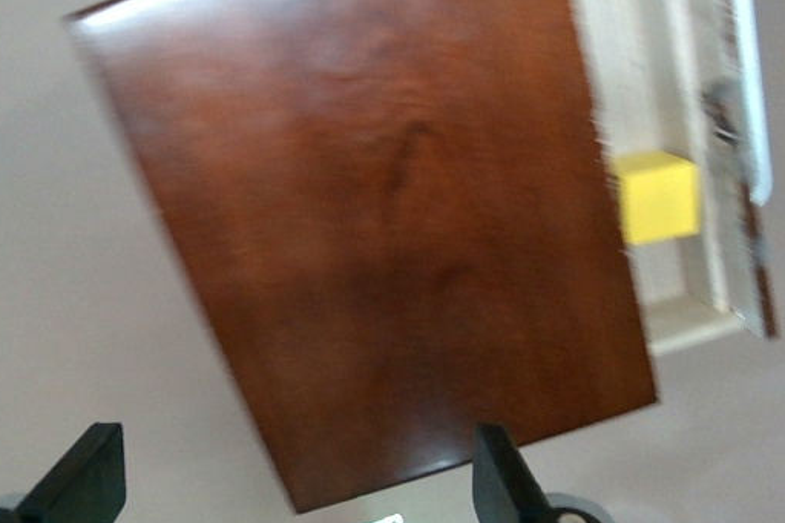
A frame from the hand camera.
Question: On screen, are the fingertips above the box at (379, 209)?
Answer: no

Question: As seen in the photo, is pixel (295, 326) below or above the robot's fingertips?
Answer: above

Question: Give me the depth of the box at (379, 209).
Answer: 34.1 centimetres

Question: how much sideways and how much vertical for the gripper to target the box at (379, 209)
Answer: 3.4 centimetres to the right and 4.9 centimetres up

